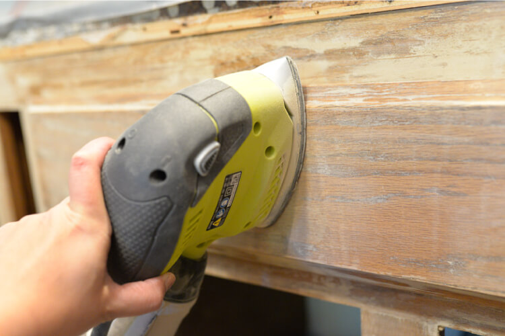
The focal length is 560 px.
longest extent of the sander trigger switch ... 2.0 cm
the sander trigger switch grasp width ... 1.0 cm
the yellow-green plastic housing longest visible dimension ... 13.3 cm
